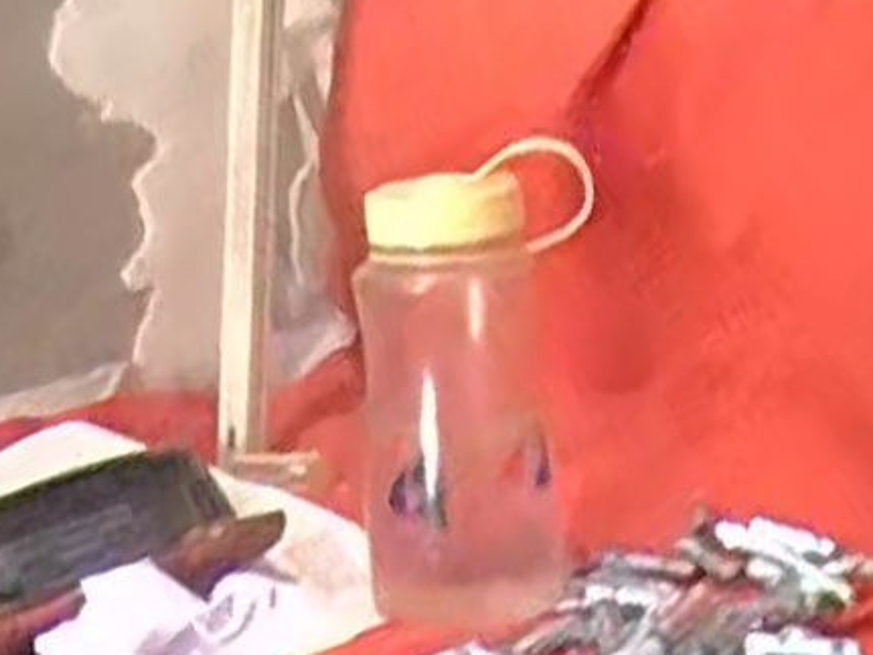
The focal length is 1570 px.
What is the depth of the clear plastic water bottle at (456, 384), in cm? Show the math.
Edges: (503, 147), (471, 630)
Physical span ≈ 21.2 cm
Span in the image = sqrt((503 - 471)^2 + (630 - 147)^2) = 484 px
Distance = focal length * physical span / span in the image = 1570 * 21.2 / 484 = 68.8 cm
